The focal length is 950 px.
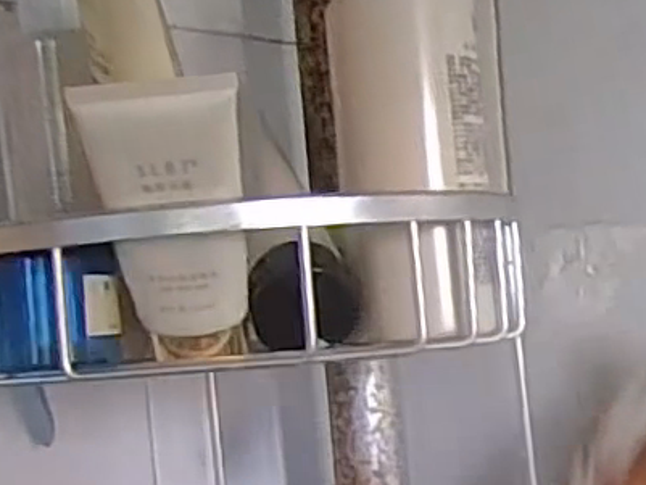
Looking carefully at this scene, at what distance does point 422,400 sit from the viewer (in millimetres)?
560

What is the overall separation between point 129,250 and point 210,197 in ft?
0.141

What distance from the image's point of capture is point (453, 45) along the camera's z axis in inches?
16.63

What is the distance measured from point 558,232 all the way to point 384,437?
0.470 ft

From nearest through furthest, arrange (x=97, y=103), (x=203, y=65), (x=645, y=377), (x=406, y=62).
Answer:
1. (x=97, y=103)
2. (x=406, y=62)
3. (x=645, y=377)
4. (x=203, y=65)

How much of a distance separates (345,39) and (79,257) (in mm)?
156

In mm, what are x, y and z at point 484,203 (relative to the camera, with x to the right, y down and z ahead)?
(68, -16, 418)

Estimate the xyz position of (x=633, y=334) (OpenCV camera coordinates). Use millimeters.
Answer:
(153, 46, 489)

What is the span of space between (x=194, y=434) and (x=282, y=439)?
74 mm

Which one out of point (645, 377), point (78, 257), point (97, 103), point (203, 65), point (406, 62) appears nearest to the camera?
point (97, 103)

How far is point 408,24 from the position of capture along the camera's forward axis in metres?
0.426

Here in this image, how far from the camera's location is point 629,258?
19.65 inches

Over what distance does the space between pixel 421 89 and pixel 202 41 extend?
0.680ft

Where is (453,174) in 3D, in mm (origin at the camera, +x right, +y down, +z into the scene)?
(55, -29, 416)

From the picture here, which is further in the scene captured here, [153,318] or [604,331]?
[604,331]

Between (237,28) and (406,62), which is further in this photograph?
(237,28)

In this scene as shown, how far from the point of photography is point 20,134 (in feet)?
1.421

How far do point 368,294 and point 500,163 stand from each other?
0.170 metres

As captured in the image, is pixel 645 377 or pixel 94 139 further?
pixel 645 377

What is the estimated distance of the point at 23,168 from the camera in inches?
17.15

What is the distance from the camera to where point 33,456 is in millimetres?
472

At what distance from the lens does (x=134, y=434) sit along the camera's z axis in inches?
20.45

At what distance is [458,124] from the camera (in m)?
0.417
